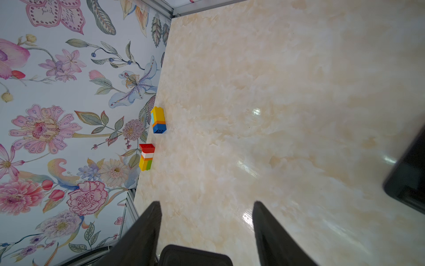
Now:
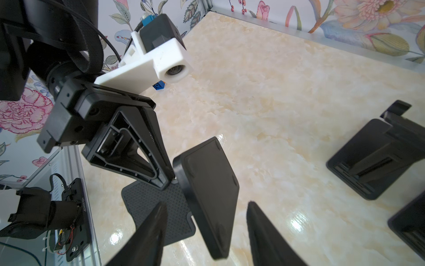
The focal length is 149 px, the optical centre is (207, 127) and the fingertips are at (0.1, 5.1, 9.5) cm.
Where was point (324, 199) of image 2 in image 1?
[396, 245]
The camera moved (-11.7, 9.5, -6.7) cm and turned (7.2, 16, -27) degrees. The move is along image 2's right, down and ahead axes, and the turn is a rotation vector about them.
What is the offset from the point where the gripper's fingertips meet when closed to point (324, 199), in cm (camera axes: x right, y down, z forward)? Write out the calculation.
Same point in image 1: (396, 245)
Lens distortion: small
With the camera's turn undone = (396, 245) rotated by (-7.2, -16, 27) degrees = (267, 308)
Shift in y = 308 - 199 = 109 px
Pixels from centre = 308 - 127 = 181 px
Depth = (focal length · move down - pixels from centre · move ahead) / shift = (149 · 9.5 - 181 · (-6.7)) / 109 = (1415.5 - (-1212.7)) / 109 = 2628.2 / 109 = 24.1 cm
Right of the camera ≈ 19.0 cm
Down from the camera ≈ 10.9 cm
From the fingertips = (right, down, depth) - fingertips = (19.0, 10.9, 24.1) - (0.1, 5.1, 9.5) = (18.9, 5.8, 14.6) cm
Between the fingers? no
